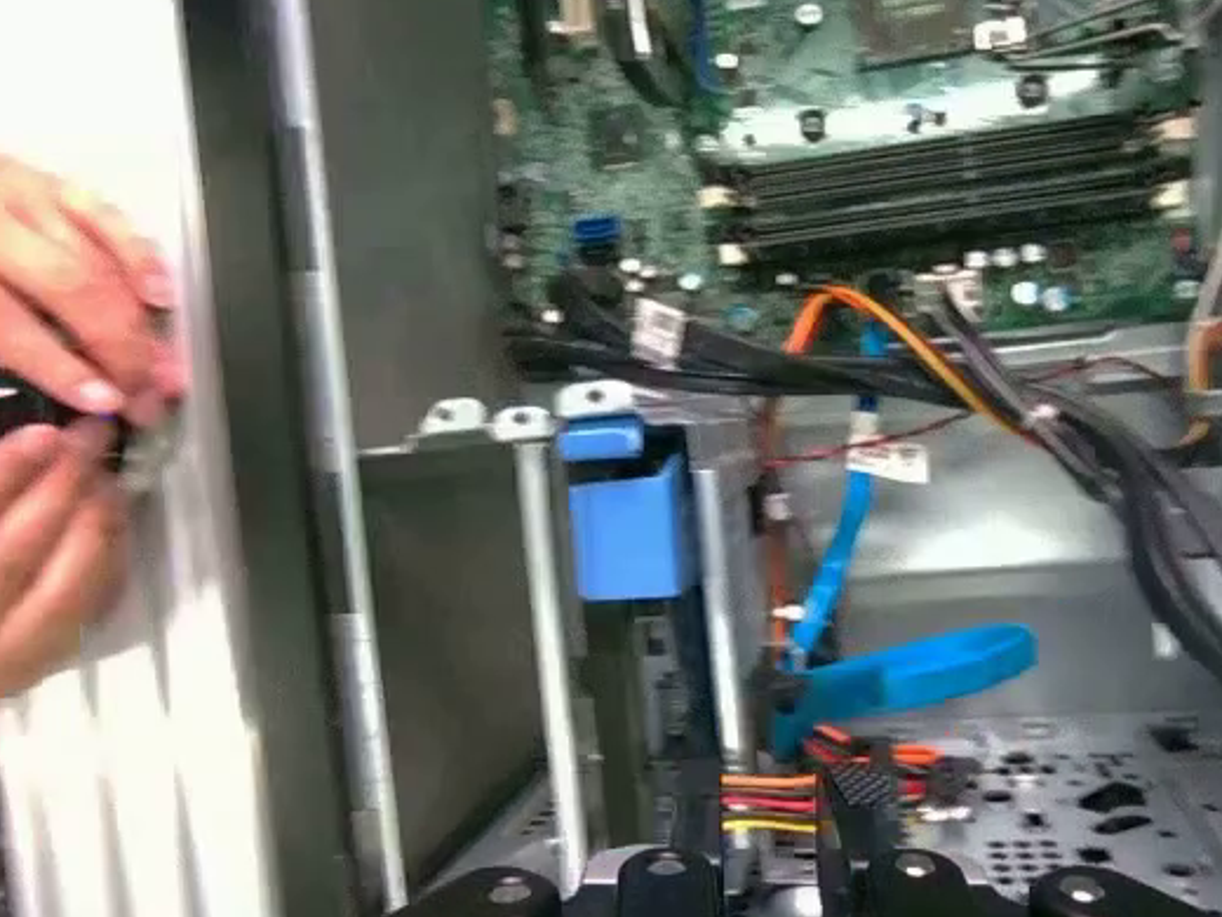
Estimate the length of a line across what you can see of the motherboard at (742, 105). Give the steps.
True span ≈ 24.7 cm
Edge pixels: (494, 105), (1192, 105)
Span in pixels = 1192 - 494 = 698 px
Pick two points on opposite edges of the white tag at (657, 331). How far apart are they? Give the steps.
True span ≈ 1.8 cm
Edge pixels: (651, 363), (663, 305)
Span in pixels = √((663 - 651)² + (363 - 305)²) = 59 px
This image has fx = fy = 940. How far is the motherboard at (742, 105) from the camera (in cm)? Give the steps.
Depth = focal length × true span / span in pixels = 940 × 24.7 / 698 = 33.3 cm
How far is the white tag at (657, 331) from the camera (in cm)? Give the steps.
Depth = focal length × true span / span in pixels = 940 × 1.8 / 59 = 28.7 cm
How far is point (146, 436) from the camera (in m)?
0.40
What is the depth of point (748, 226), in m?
0.33
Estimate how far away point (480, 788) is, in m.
0.29
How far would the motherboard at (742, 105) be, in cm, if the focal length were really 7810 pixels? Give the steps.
Depth = focal length × true span / span in pixels = 7810 × 24.7 / 698 = 276.4 cm
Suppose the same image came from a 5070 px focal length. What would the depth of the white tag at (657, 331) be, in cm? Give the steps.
Depth = focal length × true span / span in pixels = 5070 × 1.8 / 59 = 154.7 cm
